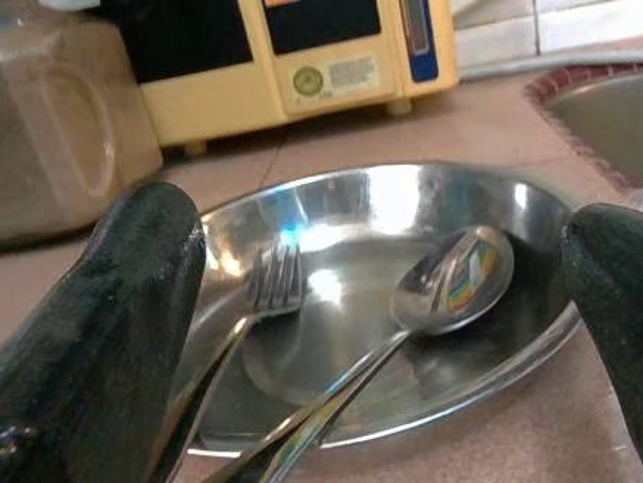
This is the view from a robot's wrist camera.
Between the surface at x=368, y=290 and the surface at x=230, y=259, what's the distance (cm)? About 5.7 centimetres
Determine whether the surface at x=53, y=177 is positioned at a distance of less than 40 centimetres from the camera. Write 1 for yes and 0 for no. 1
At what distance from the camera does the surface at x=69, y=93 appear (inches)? About 12.6 inches
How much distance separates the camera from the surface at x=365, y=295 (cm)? About 21.8 centimetres
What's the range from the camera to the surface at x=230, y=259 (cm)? About 23.6 centimetres
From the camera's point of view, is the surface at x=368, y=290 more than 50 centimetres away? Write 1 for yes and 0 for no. 0
